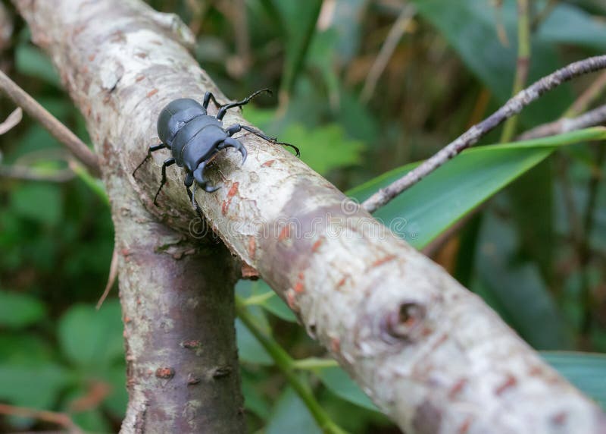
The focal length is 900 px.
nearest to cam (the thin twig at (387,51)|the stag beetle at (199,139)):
the stag beetle
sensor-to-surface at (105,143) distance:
28.0 centimetres
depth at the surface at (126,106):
27.0 centimetres
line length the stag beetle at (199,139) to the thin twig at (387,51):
35.6 centimetres
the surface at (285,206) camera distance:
20.2 centimetres
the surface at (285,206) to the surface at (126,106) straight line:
8.9 centimetres
